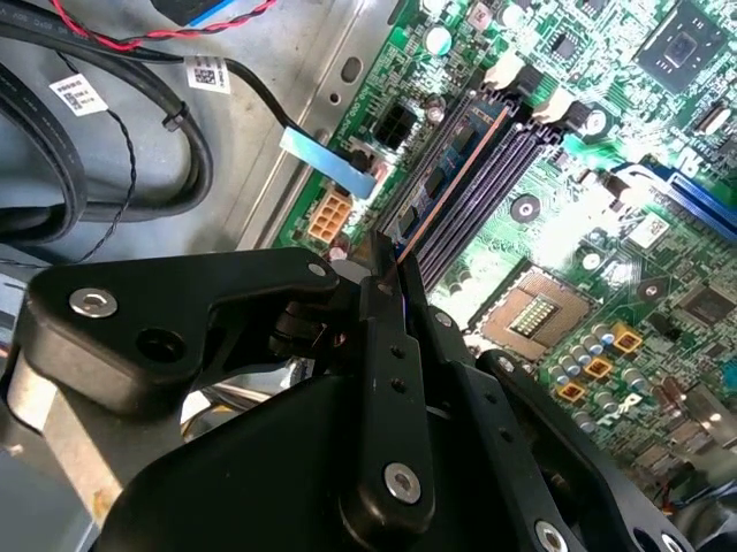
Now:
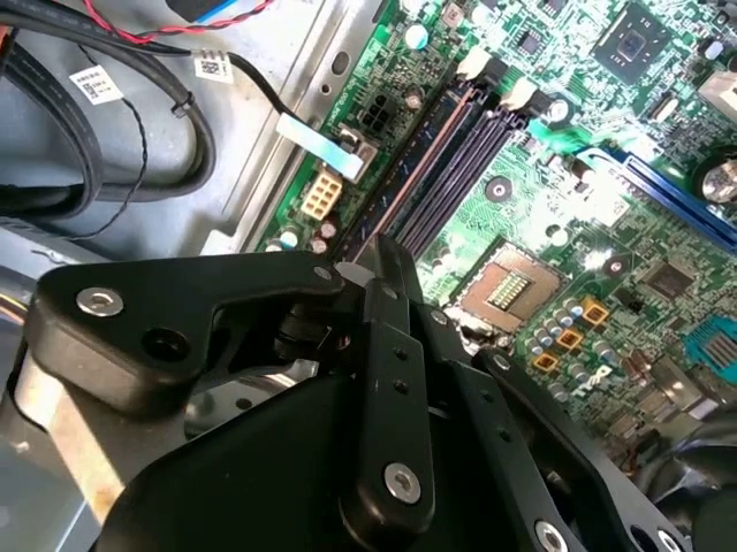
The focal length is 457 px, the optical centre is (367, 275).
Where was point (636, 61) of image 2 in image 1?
[684, 67]
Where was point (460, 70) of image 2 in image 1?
[488, 79]
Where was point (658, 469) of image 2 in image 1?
[698, 513]
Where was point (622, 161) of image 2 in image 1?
[665, 178]
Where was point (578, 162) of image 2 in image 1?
[615, 179]
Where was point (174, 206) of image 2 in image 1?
[168, 226]
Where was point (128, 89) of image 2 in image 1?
[113, 99]
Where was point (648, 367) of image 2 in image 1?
[683, 397]
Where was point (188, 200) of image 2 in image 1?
[183, 220]
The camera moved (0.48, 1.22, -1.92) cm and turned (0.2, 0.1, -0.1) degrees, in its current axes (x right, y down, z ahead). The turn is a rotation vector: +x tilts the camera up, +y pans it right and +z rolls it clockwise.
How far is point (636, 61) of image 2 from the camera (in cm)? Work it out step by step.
In image 1: (684, 67)
Lens distortion: small
With the camera's turn undone = (684, 67) rotated by (-0.2, -0.1, 0.1) degrees = (683, 70)
Disparity in x = 683 - 636 = 47 px
Pixels from centre = 683 - 367 = 316 px
Depth = (focal length · move right - pixels from centre · move ahead) / disparity = (457 · 0.48 - 316 · (-1.92)) / 47 = (219.36 - (-606.72)) / 47 = 826.08 / 47 = 17.6 cm
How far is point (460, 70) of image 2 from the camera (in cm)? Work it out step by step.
In image 1: (488, 79)
Lens distortion: small
With the camera's turn undone = (488, 79) rotated by (-0.2, -0.1, 0.1) degrees = (487, 81)
Disparity in x = 487 - 460 = 27 px
Pixels from centre = 487 - 367 = 120 px
Depth = (focal length · move right - pixels from centre · move ahead) / disparity = (457 · 0.48 - 120 · (-1.92)) / 27 = (219.36 - (-230.4)) / 27 = 449.76 / 27 = 16.7 cm
